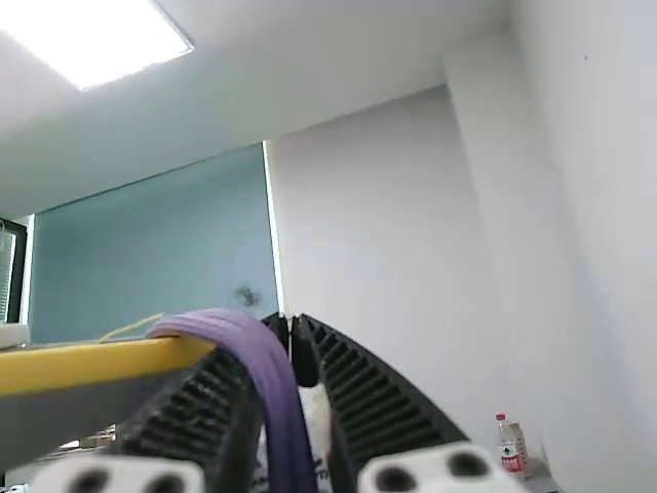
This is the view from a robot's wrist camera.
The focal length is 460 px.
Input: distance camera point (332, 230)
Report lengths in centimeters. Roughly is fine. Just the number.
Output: 239
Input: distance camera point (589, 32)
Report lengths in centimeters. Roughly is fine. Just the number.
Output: 127
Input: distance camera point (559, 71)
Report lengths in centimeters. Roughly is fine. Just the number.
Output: 153
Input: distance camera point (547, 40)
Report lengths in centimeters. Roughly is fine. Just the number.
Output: 157
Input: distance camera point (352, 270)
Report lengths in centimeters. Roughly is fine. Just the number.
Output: 229
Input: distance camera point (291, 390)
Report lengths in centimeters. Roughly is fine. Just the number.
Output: 11
